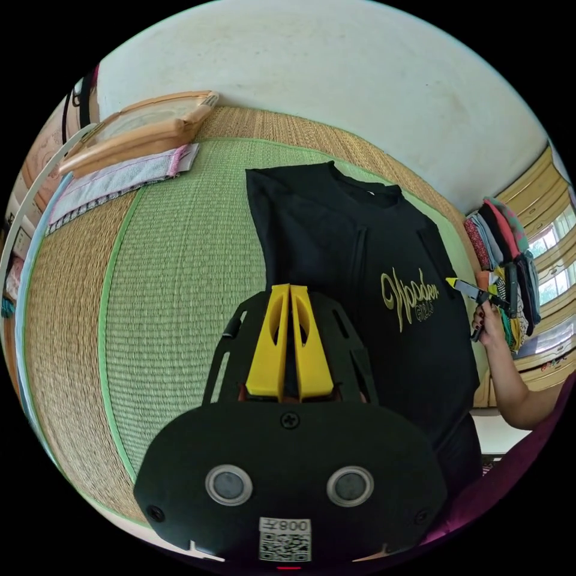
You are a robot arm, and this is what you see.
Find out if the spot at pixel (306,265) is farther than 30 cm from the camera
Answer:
No
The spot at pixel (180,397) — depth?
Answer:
13.4 cm
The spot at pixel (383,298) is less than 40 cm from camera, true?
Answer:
Yes
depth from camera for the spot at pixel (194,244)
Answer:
18.6 cm
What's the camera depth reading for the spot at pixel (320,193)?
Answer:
27.4 cm
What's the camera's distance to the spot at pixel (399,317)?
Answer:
25.1 cm
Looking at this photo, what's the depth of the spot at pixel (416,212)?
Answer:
40.1 cm
